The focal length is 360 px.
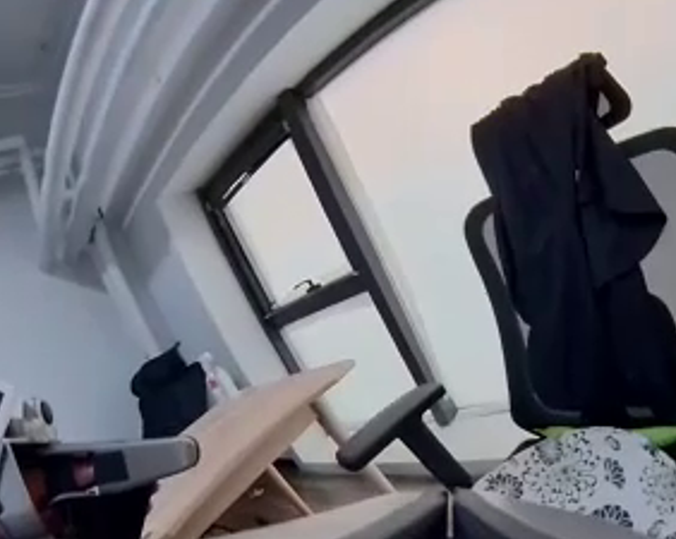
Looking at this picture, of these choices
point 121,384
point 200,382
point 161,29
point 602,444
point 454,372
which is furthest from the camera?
point 121,384

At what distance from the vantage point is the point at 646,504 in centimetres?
33.2

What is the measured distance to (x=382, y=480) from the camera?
3.189 ft

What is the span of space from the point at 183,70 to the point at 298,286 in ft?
3.818

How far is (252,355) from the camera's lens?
2158 mm

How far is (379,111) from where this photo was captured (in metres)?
1.408

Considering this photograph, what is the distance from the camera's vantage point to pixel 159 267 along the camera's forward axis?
2.316m

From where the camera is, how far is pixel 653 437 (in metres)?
0.416

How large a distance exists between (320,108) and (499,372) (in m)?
1.389

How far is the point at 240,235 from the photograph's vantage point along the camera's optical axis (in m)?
2.214

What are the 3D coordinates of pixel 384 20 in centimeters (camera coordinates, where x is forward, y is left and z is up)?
(122.5, -12.4, 92.1)

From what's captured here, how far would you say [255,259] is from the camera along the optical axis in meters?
2.212

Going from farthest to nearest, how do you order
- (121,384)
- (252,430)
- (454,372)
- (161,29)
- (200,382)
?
(121,384) > (200,382) > (454,372) > (161,29) > (252,430)

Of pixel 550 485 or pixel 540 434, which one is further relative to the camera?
pixel 540 434

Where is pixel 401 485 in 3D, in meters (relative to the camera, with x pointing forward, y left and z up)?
(1.449, -0.244, -0.970)

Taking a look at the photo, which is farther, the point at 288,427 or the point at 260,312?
the point at 260,312

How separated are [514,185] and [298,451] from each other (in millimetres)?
2044

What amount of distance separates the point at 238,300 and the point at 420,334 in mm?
1146

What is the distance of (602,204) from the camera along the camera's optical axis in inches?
20.23

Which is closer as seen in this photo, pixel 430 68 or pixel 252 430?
pixel 252 430

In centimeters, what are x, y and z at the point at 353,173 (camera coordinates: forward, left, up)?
(157.3, -5.8, 41.3)

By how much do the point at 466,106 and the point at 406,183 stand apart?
0.381 metres

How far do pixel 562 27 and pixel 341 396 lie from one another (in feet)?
6.838
